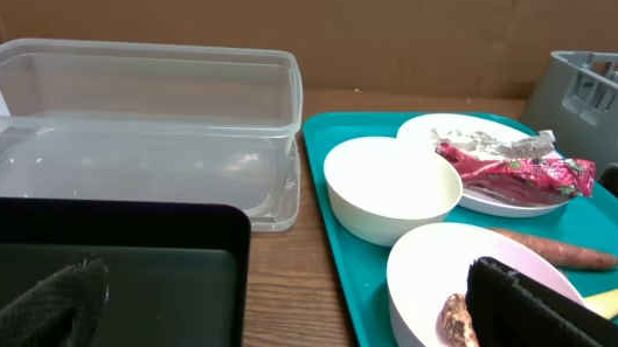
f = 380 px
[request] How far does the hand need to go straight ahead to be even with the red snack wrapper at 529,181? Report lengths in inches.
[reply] 8.4
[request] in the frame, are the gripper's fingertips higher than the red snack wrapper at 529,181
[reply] no
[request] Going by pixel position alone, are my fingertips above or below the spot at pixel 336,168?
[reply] below
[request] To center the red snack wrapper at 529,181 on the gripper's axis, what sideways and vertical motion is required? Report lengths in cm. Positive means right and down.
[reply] (21.5, 11.1)
